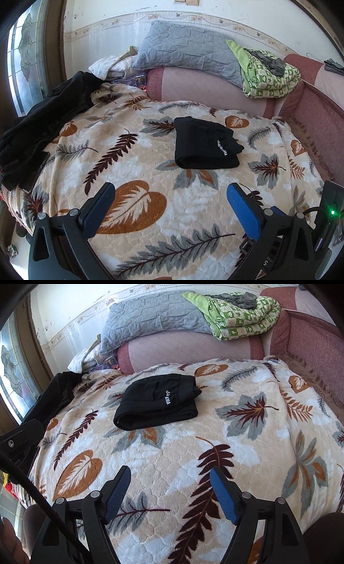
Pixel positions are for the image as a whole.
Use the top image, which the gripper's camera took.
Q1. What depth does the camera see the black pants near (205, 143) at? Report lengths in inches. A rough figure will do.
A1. around 14 inches

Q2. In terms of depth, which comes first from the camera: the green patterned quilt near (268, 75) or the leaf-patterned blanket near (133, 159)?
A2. the leaf-patterned blanket

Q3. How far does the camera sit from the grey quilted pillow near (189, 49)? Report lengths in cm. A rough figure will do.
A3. around 53 centimetres

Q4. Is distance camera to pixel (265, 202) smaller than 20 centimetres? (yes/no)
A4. no

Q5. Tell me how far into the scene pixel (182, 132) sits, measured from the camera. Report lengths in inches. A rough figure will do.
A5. around 14 inches

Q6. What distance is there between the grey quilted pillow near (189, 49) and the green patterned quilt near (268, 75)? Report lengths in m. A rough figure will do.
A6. around 0.42 metres

